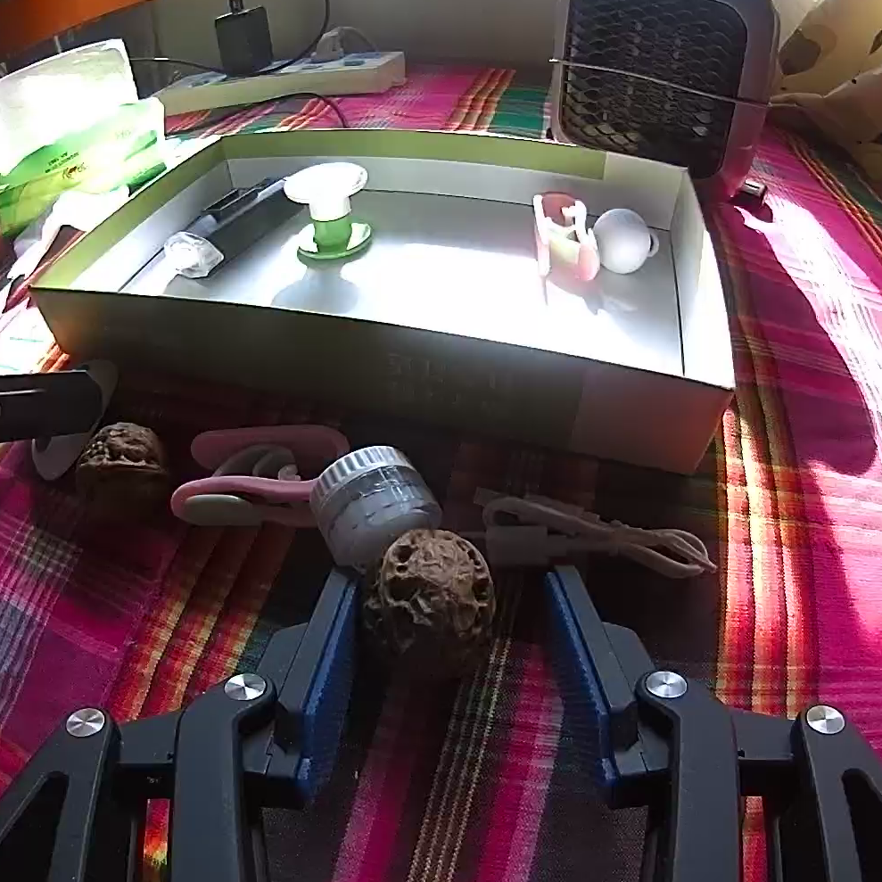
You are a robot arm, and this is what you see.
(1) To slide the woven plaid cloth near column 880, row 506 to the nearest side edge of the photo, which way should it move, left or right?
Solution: right
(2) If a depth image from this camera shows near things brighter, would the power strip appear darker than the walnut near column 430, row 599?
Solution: yes
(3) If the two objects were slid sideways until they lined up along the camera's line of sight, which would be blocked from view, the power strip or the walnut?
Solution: the power strip
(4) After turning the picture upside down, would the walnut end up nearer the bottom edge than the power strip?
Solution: no
